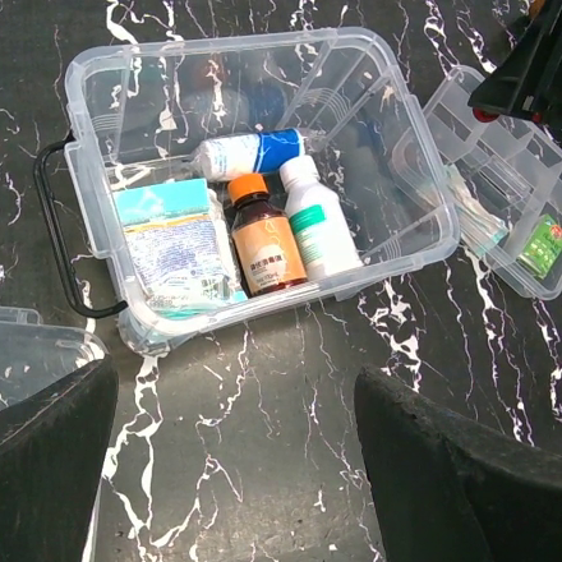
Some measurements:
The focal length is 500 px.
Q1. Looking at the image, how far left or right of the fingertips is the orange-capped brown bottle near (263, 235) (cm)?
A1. Right: 1.8 cm.

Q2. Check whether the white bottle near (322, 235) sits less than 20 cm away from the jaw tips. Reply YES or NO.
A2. NO.

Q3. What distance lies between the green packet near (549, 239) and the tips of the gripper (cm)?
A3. 44.6 cm.

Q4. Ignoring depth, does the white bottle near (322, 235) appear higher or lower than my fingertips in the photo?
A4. Higher.

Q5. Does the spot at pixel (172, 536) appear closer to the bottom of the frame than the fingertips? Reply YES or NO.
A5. YES.

